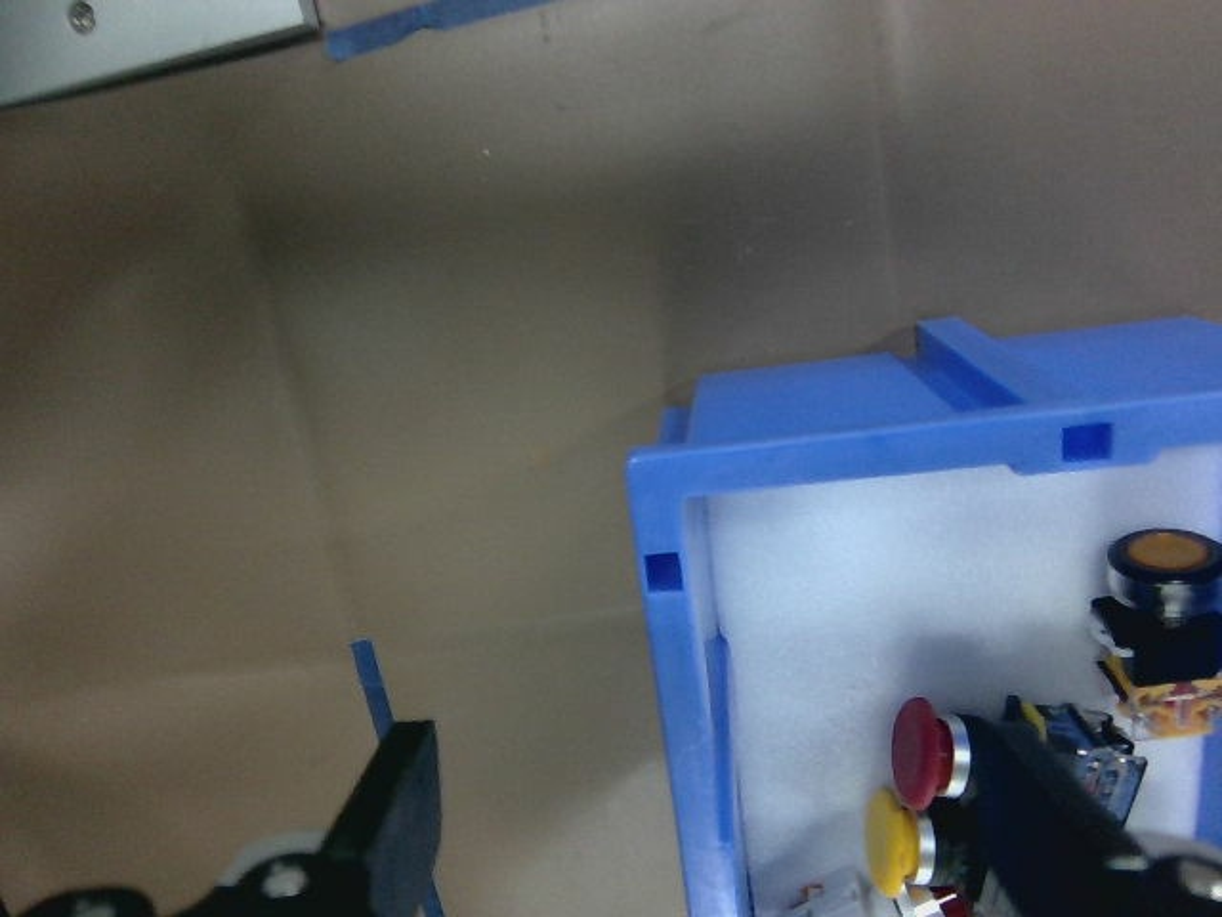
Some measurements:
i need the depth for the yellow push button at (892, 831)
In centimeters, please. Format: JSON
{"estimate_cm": 32.1}

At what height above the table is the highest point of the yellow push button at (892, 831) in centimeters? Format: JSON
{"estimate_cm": 5.7}

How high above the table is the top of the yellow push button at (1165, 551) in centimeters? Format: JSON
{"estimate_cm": 5.4}

